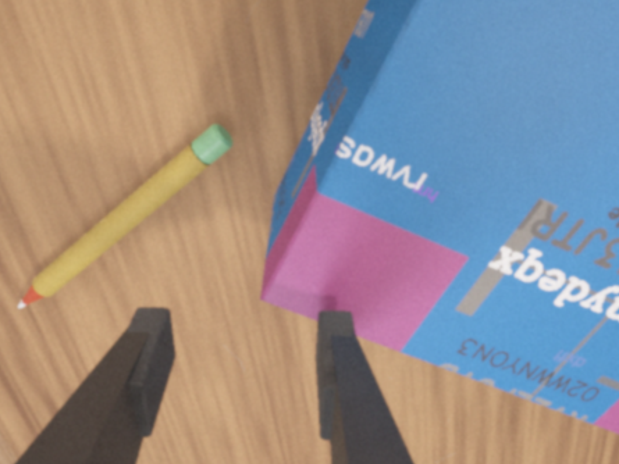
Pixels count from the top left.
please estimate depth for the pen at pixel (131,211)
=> 16.2 centimeters
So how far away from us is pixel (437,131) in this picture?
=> 9.3 centimeters
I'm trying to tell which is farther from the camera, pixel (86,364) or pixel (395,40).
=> pixel (86,364)
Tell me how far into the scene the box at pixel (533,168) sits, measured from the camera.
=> 9.8 centimeters
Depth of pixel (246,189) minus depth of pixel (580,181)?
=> 7.0 centimeters
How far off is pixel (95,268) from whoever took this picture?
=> 18.6 centimeters
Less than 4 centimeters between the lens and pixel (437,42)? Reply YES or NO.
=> NO
